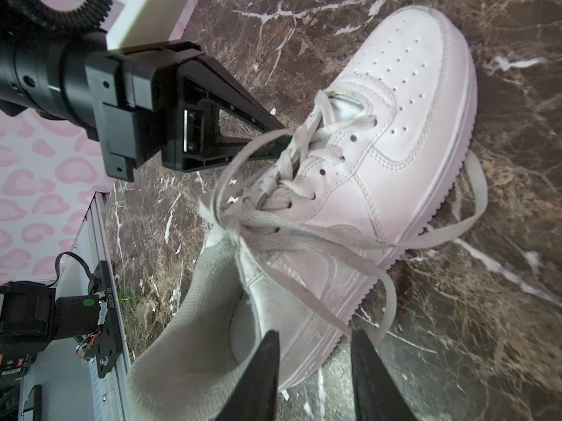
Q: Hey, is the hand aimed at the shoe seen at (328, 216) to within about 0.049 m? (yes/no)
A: yes
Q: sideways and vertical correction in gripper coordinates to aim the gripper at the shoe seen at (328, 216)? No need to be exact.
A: 1 cm to the right, 2 cm up
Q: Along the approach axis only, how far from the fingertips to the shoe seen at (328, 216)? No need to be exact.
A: 6 cm
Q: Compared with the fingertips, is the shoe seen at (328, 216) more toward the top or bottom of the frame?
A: top
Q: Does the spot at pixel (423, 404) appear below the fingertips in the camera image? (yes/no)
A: yes
